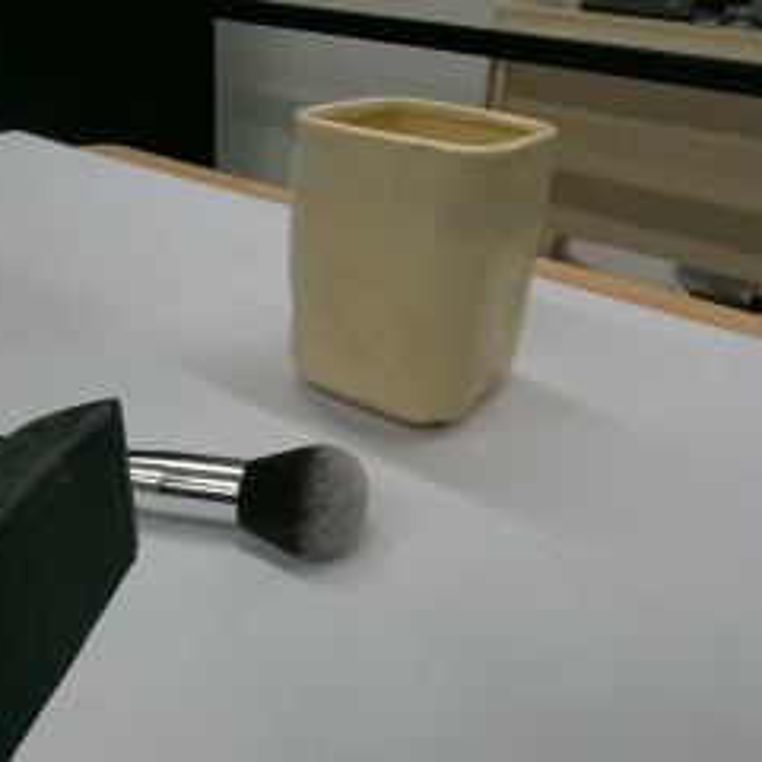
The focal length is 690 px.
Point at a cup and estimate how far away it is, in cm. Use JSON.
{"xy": [423, 173], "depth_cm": 21.8}
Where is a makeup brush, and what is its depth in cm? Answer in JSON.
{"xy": [296, 490], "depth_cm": 20.1}
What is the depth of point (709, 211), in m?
1.324
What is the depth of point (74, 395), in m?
0.274
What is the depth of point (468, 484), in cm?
24.5
